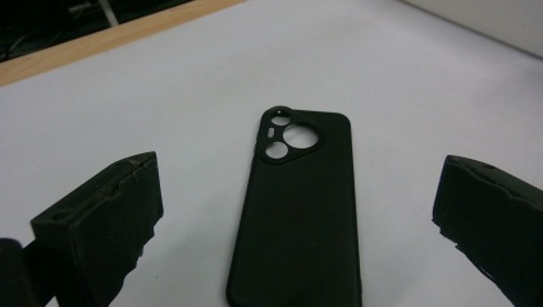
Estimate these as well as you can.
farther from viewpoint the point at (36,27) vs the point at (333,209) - the point at (36,27)
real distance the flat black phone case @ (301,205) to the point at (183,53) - 9in
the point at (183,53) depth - 13in
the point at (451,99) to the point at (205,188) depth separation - 2in
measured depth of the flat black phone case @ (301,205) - 7in
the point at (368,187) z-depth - 8in
